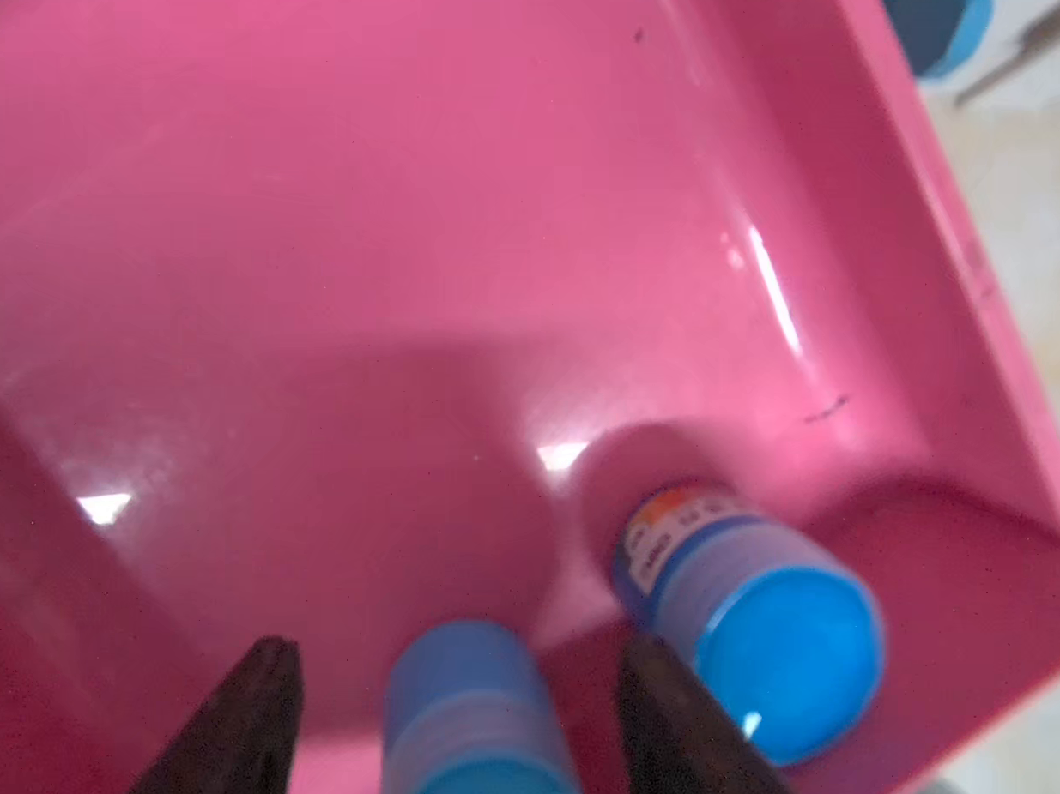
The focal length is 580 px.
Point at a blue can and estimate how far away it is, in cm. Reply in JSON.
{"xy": [481, 792], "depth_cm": 8.7}
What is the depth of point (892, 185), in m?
0.094
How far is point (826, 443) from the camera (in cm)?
12.3
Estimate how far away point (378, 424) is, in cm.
11.2
